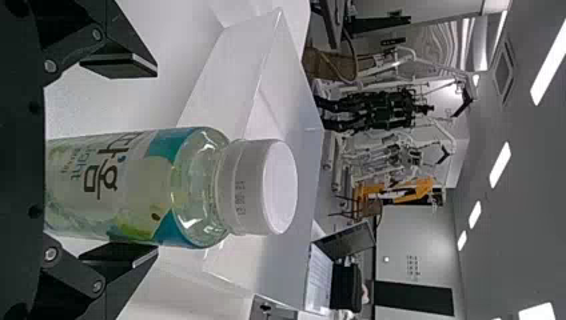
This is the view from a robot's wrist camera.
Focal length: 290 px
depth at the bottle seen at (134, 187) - 11.2cm
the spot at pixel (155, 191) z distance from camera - 10.9cm
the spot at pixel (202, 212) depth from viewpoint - 11.2cm
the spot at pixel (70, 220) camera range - 12.8cm
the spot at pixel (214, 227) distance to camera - 11.7cm
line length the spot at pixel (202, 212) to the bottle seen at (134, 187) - 2.8cm
